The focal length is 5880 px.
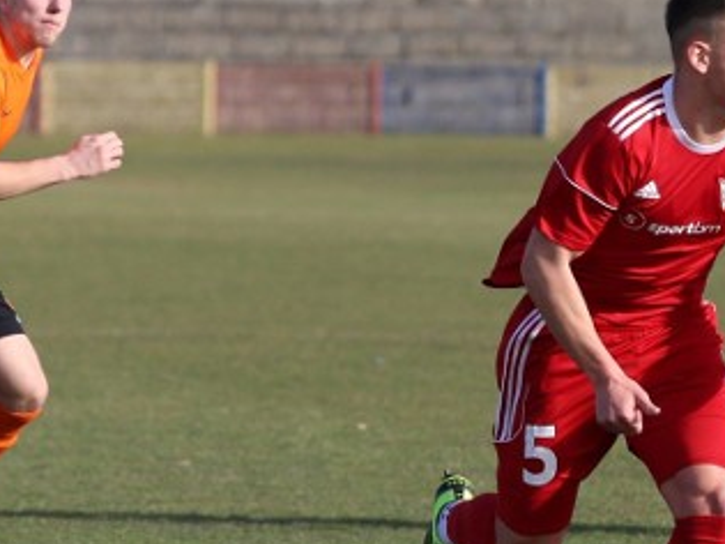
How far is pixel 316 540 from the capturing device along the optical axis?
61.0 ft

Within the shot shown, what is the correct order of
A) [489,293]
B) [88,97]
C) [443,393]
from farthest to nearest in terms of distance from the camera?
[88,97]
[489,293]
[443,393]

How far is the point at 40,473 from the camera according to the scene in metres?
21.9

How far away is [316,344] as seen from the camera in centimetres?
3131

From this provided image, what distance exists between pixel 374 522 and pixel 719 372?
685 cm

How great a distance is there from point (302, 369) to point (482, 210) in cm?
2491

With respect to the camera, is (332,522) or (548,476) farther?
(332,522)

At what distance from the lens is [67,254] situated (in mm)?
43954

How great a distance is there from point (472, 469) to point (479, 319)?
12.0 m

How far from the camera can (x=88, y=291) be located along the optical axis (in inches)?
1500

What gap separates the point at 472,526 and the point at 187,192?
44.7 m

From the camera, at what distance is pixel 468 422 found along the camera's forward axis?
25.0m

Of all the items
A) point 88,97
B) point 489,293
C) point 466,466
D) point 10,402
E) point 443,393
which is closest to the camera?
point 10,402

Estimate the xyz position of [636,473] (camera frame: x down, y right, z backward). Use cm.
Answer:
(76, 103, -2216)

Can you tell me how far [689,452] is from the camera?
40.6 feet

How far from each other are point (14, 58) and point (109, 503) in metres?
3.93

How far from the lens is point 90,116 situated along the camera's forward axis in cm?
7960

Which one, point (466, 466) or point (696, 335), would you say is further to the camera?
point (466, 466)

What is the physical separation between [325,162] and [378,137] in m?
11.4

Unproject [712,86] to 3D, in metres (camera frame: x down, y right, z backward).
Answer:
(-0.38, 0.72, -12.12)

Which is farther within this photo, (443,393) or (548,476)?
(443,393)

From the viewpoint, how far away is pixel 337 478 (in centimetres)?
2155

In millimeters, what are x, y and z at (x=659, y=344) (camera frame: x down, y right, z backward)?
(156, 641, -12690)
